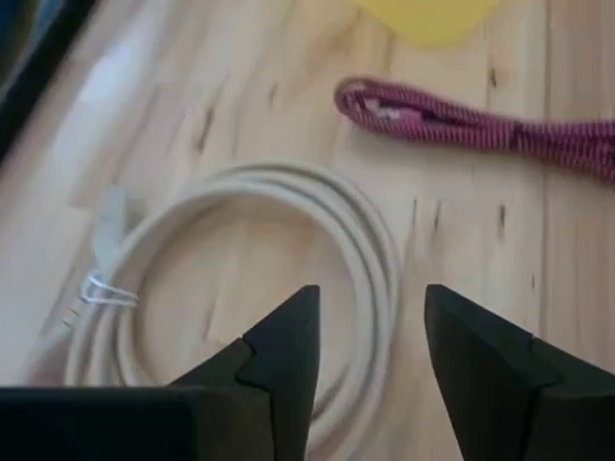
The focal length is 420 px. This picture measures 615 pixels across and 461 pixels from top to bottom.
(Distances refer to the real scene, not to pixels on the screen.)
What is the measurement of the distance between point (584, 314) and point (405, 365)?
0.07 metres

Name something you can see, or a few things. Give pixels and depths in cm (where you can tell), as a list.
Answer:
- coil [365,250]: 18.3 cm
- magenta cable [545,141]

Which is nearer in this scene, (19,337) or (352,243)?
(352,243)

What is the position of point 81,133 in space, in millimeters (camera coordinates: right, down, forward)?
(-146, -63, 279)

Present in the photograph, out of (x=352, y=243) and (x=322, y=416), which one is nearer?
(x=322, y=416)

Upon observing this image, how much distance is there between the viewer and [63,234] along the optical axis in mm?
246

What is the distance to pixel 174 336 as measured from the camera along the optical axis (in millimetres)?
197

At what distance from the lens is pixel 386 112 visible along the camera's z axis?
0.20 m

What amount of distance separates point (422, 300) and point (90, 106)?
0.25 meters

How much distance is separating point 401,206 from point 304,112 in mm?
82

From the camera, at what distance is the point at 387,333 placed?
0.547 feet

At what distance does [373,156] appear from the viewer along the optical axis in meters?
0.20

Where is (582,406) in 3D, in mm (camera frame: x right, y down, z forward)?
(33, 21, 46)

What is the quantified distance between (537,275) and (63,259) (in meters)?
0.24

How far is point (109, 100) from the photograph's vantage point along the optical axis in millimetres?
285

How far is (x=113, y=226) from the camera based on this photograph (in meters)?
0.23

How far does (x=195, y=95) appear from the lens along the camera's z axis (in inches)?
10.28
